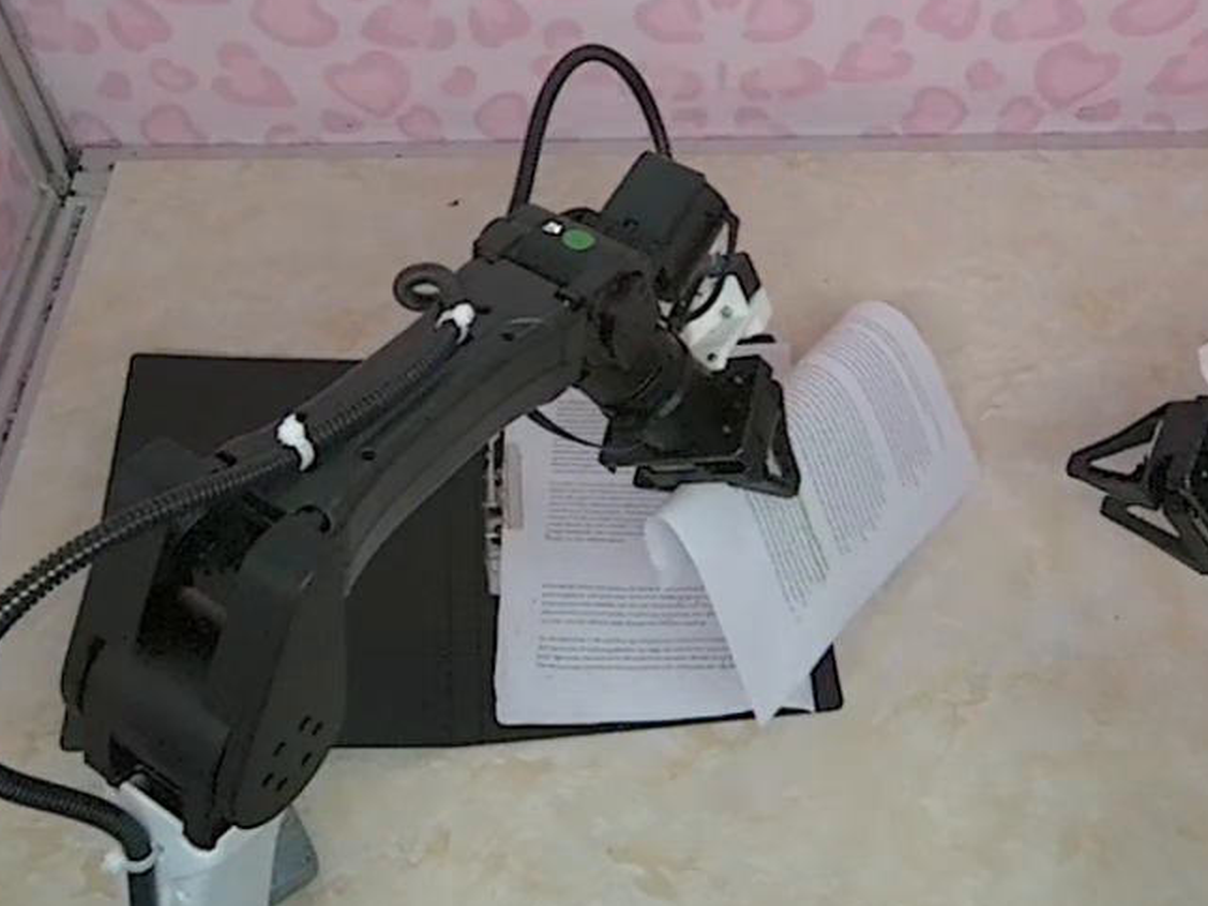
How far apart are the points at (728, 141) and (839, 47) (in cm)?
13.4
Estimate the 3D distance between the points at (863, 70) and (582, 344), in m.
0.636
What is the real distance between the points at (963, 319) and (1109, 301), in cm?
11.9
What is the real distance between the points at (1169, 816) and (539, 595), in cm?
42.5
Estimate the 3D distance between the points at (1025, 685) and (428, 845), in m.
0.395
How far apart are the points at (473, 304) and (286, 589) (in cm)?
17.2
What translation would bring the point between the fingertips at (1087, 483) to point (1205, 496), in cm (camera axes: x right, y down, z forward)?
3.5, -0.8, -10.0
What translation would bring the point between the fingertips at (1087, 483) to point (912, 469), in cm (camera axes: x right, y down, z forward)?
-9.7, 0.2, 7.1
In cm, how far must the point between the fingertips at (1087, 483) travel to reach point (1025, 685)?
14.8
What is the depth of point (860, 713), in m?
0.908
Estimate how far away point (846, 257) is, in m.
1.163
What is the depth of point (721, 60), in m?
1.200
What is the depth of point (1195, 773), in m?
0.887
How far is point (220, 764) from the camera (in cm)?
50.4
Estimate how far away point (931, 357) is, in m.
0.998
